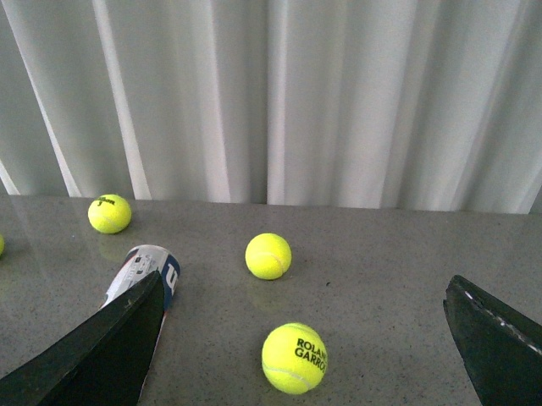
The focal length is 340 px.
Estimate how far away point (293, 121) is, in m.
0.605
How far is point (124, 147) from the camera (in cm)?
64.5
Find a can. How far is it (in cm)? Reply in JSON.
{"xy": [144, 260], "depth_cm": 42.6}
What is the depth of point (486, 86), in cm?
55.3
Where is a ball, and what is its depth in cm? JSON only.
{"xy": [294, 354], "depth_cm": 32.6}
